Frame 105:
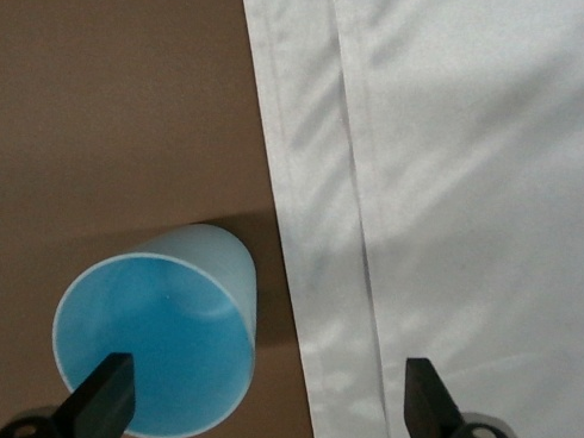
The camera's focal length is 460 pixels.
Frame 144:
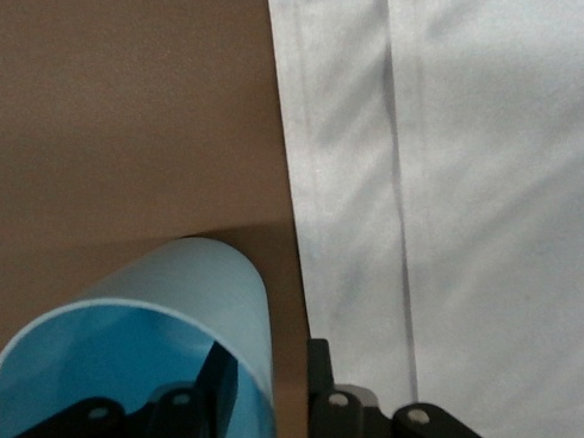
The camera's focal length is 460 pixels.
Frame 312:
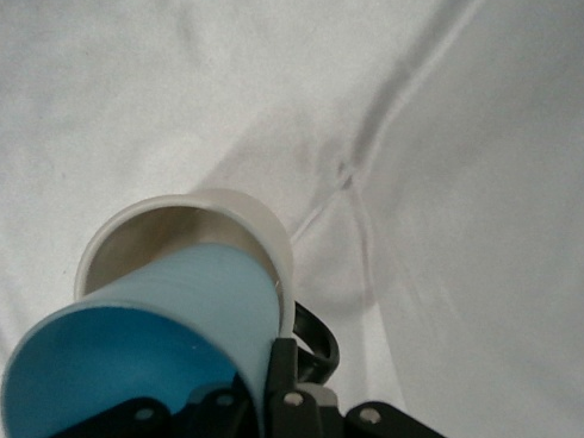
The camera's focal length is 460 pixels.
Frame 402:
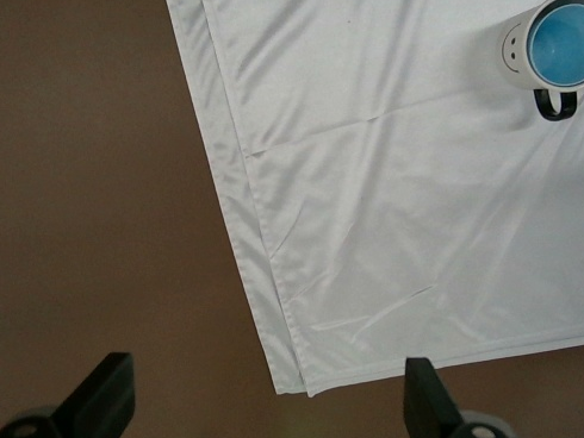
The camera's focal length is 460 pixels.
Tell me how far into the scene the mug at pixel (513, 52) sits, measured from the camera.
The picture puts the mug at pixel (513, 52) at a depth of 47.0cm.
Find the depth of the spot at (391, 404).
The estimated depth of the spot at (391, 404) from the camera is 65.1cm.
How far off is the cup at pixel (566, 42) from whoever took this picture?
The range from the camera to the cup at pixel (566, 42) is 48.6cm.
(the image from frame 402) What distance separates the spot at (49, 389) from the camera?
From where the picture was taken, the spot at (49, 389) is about 67.2cm away.
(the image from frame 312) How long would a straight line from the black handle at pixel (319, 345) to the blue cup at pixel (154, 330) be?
The vector from the black handle at pixel (319, 345) to the blue cup at pixel (154, 330) has a length of 9.5cm.
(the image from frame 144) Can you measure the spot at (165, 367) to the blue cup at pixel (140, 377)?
Measured in 3D, the distance from the spot at (165, 367) to the blue cup at pixel (140, 377) is 1.5cm.
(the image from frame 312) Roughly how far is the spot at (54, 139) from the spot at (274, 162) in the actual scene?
The straight-line distance between the spot at (54, 139) and the spot at (274, 162) is 13.4cm.
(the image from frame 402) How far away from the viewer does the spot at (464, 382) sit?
Looking through the camera, the spot at (464, 382) is about 63.7cm away.
